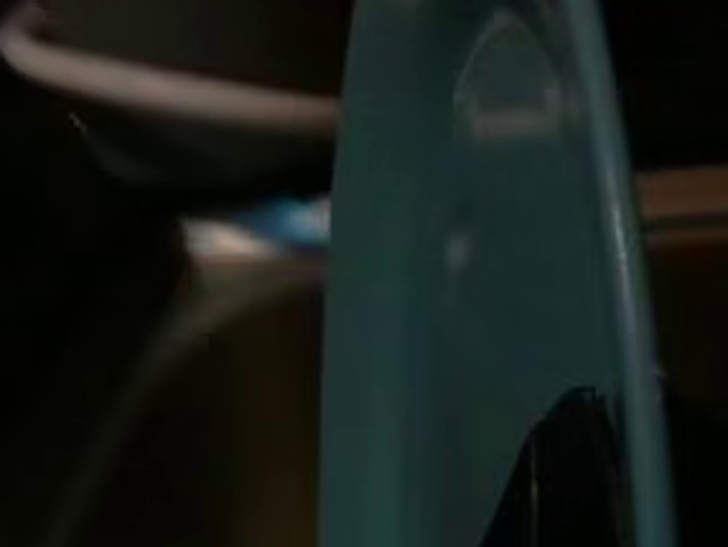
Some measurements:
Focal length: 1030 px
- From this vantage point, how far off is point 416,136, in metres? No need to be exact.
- Approx. 0.19 m.
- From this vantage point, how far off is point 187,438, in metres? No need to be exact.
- Approx. 0.35 m.
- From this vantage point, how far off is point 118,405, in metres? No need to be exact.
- Approx. 0.33 m.
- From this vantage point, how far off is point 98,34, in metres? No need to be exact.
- Approx. 0.38 m.
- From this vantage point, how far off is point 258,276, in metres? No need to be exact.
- Approx. 0.40 m.
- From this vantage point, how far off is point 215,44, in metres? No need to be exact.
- Approx. 0.37 m.
